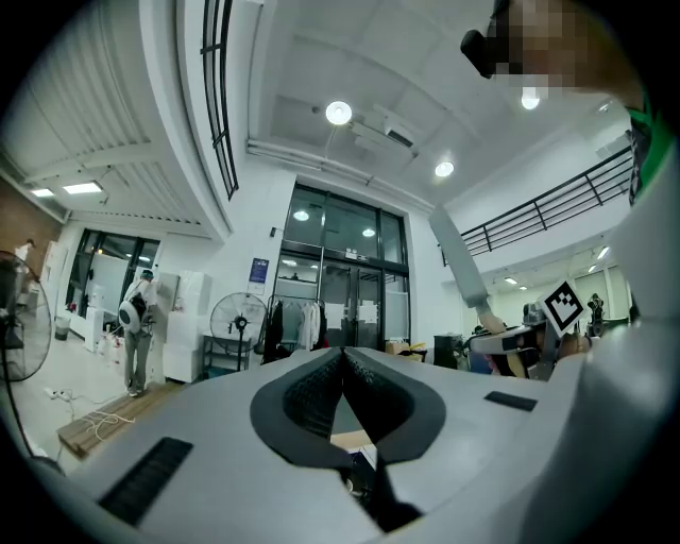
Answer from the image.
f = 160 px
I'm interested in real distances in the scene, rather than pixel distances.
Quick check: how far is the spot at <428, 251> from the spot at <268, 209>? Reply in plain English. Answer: roughly 5.1 m
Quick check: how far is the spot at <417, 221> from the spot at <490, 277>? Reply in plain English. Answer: roughly 3.1 m
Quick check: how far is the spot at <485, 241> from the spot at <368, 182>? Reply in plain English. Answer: roughly 4.0 m
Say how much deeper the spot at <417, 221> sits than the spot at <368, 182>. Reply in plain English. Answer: Roughly 0.9 m.
